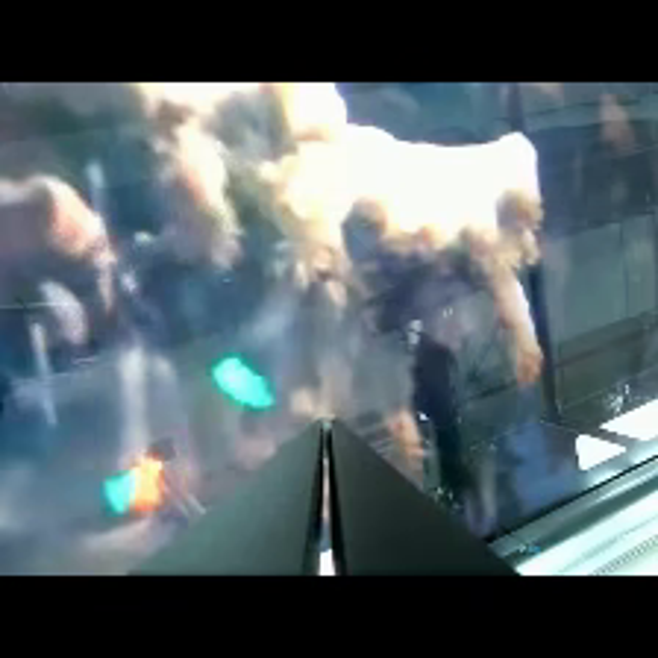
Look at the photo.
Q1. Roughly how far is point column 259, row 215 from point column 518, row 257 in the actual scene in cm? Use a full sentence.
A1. distance from point column 259, row 215 to point column 518, row 257 is roughly 17.0 cm

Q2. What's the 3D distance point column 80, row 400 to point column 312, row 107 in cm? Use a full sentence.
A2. Taking depth into account, point column 80, row 400 and point column 312, row 107 are 18.2 cm apart.

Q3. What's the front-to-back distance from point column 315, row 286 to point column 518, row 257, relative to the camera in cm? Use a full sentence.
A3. From the camera, point column 518, row 257 is more distant than point column 315, row 286 by 6.1 cm.

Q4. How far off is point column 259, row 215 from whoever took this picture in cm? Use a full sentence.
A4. In camera coordinates, point column 259, row 215 has a depth of 34.6 cm.

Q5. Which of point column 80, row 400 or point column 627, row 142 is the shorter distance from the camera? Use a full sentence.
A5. Point column 80, row 400 and point column 627, row 142 differ in depth, and the closer of them is point column 80, row 400.

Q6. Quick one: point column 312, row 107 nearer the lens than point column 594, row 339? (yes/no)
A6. Yes.

